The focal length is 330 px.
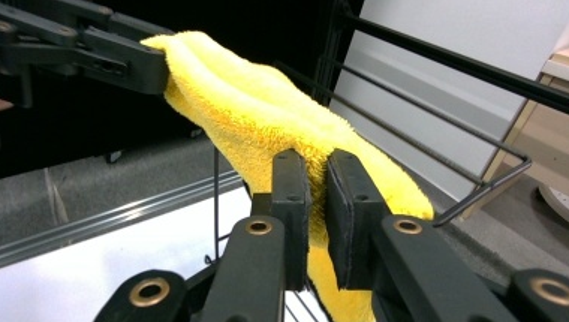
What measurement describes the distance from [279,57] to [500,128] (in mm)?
951

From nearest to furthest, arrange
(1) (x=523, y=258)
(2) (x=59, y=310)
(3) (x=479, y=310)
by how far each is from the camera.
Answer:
(3) (x=479, y=310) → (2) (x=59, y=310) → (1) (x=523, y=258)

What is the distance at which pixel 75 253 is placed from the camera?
403 mm

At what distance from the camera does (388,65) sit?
1.49 m

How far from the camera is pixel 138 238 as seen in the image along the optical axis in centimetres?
43.3

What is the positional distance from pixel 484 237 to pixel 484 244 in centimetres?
4.7

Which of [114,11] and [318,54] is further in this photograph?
[318,54]

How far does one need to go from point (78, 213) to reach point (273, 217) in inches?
55.39

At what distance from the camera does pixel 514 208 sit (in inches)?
60.63

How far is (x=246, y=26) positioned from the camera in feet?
4.31

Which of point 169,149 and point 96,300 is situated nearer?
point 96,300

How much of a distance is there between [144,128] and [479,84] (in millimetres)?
1386

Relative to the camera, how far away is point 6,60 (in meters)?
0.14

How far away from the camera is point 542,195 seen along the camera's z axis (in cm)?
154.5

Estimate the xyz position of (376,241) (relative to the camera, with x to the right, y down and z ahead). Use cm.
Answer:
(2.0, 1.8, 7.3)

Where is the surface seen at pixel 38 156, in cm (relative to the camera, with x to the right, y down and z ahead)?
(-95.1, -1.8, 124.5)

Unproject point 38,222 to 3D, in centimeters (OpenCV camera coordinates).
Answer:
(-89.4, 22.2, 117.4)

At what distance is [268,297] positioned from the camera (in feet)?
0.17

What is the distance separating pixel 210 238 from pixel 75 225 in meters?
0.99

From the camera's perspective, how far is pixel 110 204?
50.53 inches

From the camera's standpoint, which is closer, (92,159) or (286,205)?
(286,205)

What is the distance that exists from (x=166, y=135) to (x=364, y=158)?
155.0cm

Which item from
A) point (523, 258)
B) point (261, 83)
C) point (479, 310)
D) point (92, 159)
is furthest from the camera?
point (92, 159)
